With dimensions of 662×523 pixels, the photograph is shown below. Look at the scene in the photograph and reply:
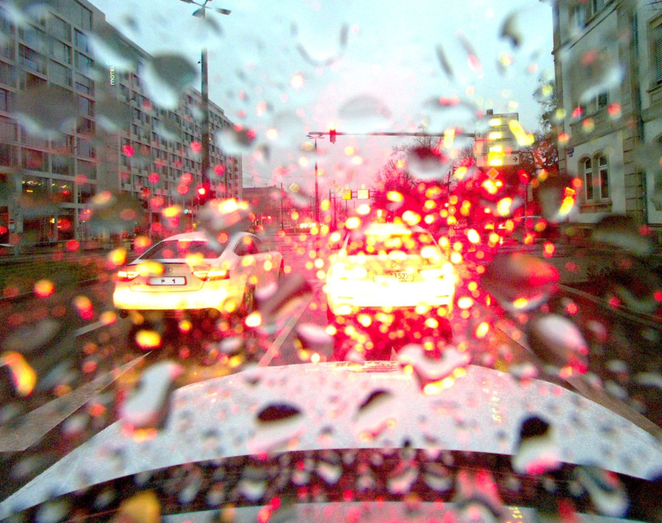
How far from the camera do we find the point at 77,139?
5525cm

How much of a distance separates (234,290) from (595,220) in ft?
51.1

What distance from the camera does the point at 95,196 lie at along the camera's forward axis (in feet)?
195

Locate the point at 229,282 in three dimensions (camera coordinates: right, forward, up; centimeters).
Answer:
(-142, 559, -27)

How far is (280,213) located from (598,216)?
38.7m

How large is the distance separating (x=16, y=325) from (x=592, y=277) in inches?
403

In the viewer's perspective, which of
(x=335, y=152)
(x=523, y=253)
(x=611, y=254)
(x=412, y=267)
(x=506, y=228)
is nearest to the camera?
(x=412, y=267)

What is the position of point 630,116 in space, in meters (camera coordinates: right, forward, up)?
(10.49, 12.06, 4.97)

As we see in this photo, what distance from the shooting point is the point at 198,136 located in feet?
61.3

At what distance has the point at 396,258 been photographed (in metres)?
4.95

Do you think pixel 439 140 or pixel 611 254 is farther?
pixel 439 140

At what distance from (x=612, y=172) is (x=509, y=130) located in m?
4.16

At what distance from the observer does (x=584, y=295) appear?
6.85m

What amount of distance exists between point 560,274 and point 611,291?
247cm

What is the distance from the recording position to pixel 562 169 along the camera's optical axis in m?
14.4

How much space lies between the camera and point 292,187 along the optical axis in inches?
1917

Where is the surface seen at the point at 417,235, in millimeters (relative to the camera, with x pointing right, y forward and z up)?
(1162, 4966, 342)

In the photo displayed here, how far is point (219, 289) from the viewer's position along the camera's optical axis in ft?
18.1

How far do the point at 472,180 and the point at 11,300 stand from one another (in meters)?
15.2

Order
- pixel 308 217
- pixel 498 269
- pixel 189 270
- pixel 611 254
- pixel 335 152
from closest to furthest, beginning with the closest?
1. pixel 189 270
2. pixel 498 269
3. pixel 611 254
4. pixel 308 217
5. pixel 335 152

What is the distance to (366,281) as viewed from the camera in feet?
16.5

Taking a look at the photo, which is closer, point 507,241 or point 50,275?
point 50,275

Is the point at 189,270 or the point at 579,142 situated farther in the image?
the point at 579,142
